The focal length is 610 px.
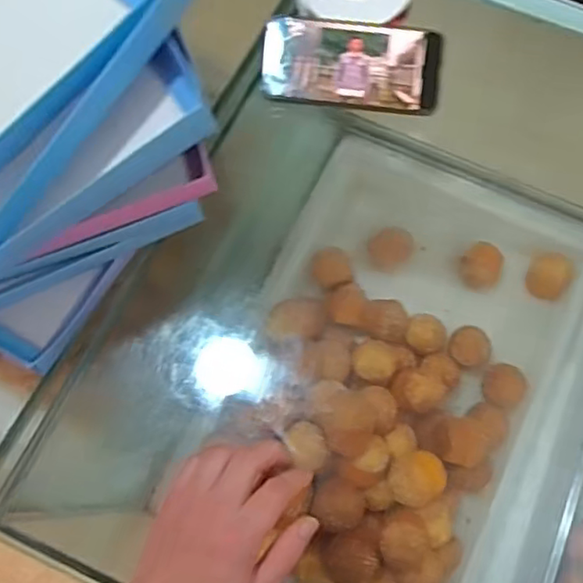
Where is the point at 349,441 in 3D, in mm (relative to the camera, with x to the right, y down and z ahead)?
(68, 162, 645)

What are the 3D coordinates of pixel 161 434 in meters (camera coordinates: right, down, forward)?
(-0.161, 0.187, 0.803)

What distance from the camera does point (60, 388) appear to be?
1.671 ft

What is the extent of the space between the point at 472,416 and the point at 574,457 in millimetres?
148

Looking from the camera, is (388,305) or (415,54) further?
(388,305)

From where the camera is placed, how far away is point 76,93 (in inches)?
15.09

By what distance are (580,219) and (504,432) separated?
13.46 inches

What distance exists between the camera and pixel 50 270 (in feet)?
1.526

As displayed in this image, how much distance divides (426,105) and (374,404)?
1.032 feet

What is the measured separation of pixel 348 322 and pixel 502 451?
25.2 centimetres

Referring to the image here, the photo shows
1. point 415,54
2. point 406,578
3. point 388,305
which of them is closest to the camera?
point 415,54

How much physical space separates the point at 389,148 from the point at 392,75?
0.371 meters

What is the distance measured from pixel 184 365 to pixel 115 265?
1.099ft

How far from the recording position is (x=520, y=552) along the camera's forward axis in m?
0.732

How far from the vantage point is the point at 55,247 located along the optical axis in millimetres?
437

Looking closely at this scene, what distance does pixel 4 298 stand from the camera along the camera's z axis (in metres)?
0.476

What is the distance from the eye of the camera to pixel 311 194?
912 mm

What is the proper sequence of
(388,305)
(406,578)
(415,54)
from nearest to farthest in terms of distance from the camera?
(415,54) → (406,578) → (388,305)

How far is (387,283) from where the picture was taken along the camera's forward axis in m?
0.846

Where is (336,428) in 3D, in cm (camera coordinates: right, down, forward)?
(5.4, 15.0, 65.3)

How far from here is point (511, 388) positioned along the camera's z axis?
2.489 feet

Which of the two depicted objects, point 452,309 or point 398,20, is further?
point 452,309
